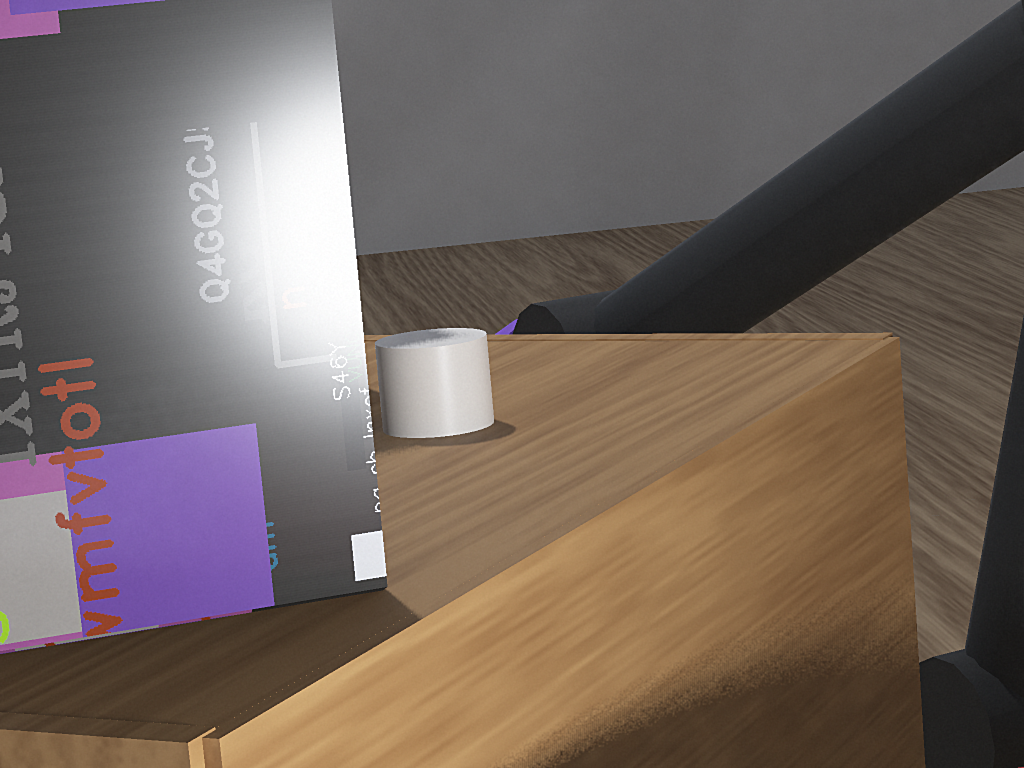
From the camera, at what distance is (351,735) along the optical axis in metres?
0.51

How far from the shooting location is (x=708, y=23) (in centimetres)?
354.7

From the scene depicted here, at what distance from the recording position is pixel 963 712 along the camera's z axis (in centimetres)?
105.1

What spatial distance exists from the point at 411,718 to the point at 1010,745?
0.55m

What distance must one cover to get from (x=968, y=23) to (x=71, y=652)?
10.425 feet

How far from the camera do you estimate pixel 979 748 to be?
3.431 ft

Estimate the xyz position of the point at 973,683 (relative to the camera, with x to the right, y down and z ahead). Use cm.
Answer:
(17.4, 11.3, 104.4)

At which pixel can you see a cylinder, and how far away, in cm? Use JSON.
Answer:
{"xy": [434, 382], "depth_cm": 70.8}

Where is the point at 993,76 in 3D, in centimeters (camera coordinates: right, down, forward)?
(16.9, -10.8, 97.4)

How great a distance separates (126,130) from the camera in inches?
20.85

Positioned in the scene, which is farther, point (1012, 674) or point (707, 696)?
point (1012, 674)

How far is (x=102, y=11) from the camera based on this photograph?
0.53 metres

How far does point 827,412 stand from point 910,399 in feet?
5.24

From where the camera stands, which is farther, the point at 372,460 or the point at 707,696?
the point at 707,696

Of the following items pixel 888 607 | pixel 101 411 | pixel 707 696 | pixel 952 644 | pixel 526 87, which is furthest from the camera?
pixel 526 87

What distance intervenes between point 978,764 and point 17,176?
24.29 inches

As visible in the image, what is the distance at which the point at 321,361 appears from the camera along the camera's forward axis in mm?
549

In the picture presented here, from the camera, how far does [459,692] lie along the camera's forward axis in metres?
0.55
